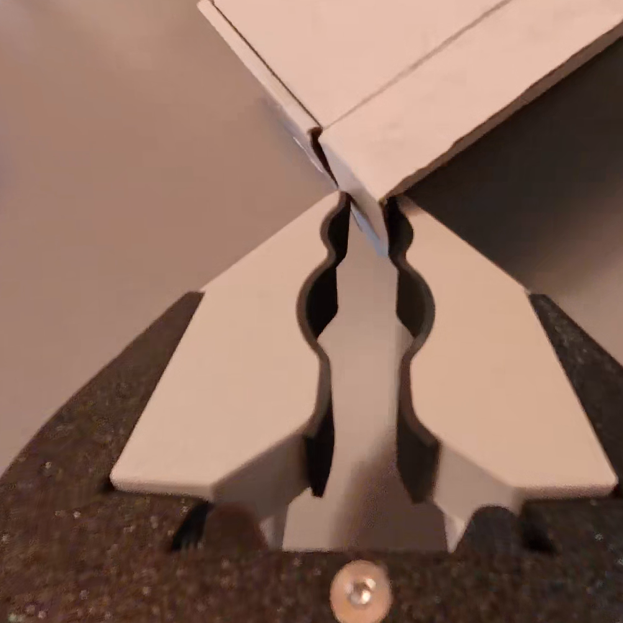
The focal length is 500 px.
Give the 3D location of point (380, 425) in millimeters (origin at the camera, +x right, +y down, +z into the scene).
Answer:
(24, 35, 167)

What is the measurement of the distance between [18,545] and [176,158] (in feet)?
0.72

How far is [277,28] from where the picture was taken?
174 mm

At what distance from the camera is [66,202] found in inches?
10.72

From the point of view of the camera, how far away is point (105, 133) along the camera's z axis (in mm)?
284

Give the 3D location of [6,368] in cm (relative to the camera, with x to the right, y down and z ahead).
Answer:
(-13.1, 2.2, 24.1)

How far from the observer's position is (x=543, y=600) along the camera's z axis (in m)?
0.05

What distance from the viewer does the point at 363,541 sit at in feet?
0.52

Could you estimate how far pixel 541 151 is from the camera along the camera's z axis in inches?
7.00

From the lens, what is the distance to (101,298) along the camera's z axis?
236 mm

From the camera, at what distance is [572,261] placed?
160 mm

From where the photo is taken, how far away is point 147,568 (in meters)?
0.06

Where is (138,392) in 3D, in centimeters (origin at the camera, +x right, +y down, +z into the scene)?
(-2.5, 1.1, 8.2)
